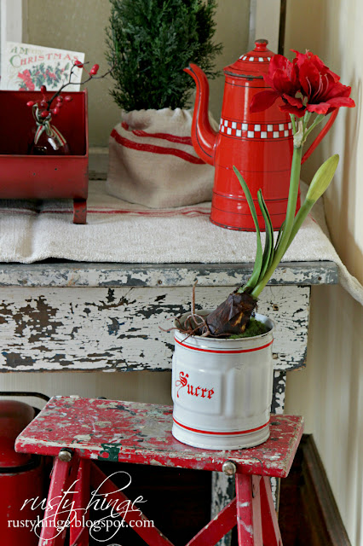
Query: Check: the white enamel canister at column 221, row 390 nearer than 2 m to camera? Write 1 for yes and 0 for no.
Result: 1
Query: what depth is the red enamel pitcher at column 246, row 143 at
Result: 1.51 m
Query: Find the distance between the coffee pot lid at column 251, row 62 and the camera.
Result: 1.51 m
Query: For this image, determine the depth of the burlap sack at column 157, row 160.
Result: 1.67 m
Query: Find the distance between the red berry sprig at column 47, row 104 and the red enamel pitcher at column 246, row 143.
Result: 0.33 m
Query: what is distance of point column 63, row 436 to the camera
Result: 1.34 m
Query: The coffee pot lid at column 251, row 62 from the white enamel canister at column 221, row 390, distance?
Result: 0.52 m
